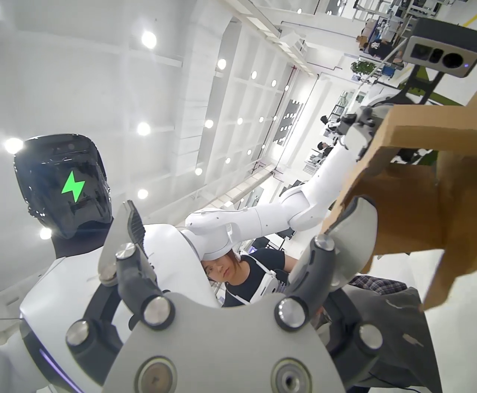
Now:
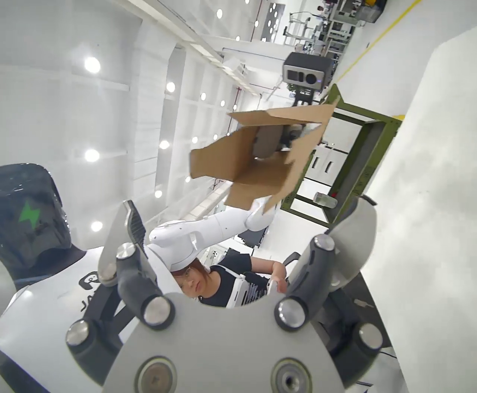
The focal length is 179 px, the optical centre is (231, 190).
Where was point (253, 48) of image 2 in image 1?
[317, 22]
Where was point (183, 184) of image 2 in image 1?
[223, 164]
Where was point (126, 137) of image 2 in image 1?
[176, 113]
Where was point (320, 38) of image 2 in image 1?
[398, 14]
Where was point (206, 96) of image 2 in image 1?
[257, 75]
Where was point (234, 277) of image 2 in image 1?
[264, 272]
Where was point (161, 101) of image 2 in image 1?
[211, 78]
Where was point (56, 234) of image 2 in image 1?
[98, 208]
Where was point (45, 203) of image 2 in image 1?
[90, 175]
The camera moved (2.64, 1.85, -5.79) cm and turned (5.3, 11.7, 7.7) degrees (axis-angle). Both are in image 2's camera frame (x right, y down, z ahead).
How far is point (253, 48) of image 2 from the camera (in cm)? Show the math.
Match in image 1: (317, 22)
Lens distortion: too large to triangulate
Depth ≈ 446.4 cm
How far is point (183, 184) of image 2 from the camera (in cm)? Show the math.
Match in image 1: (223, 164)
Lens distortion: small
Corrected for the turn = (223, 164) rotated by (-5.3, -11.7, -7.7) degrees = (183, 184)
Parallax in x = 183 − 183 = 0 px, too small to triangulate
Depth ≈ 605.7 cm
